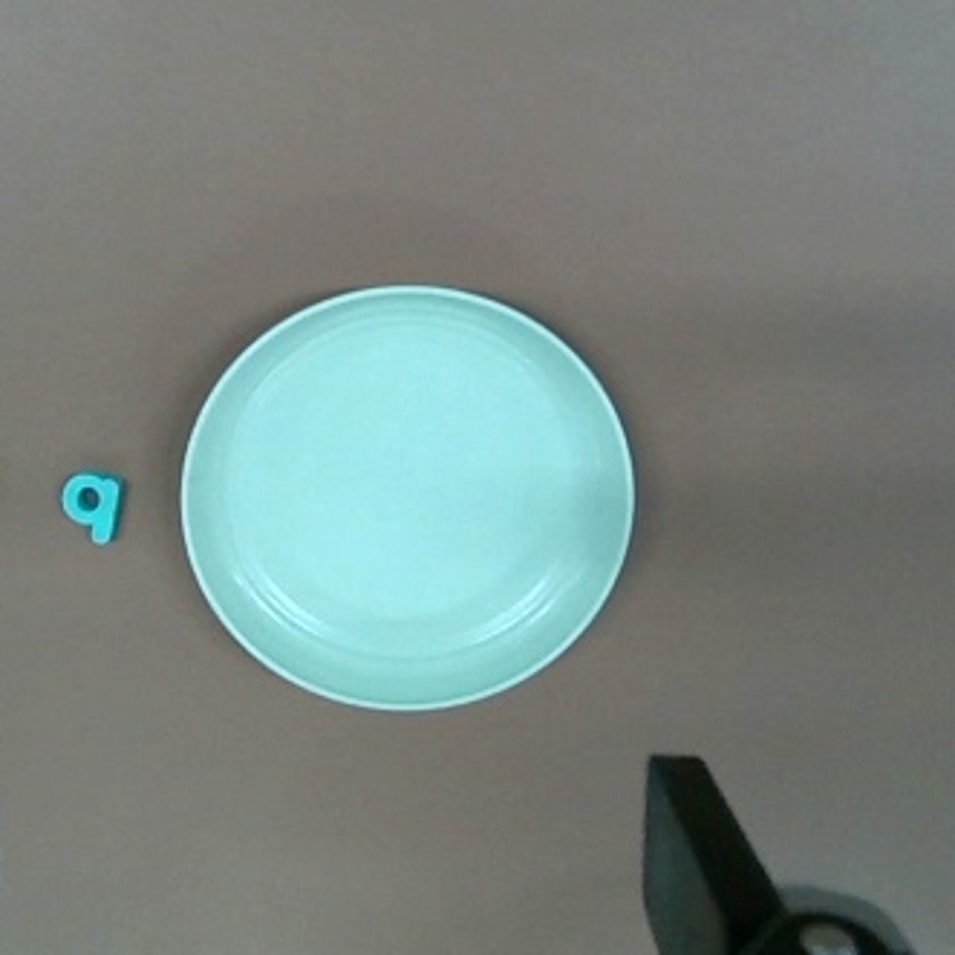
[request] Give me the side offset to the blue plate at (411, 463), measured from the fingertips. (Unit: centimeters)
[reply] right by 1.8
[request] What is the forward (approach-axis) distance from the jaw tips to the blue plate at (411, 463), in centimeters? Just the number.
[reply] 34.4
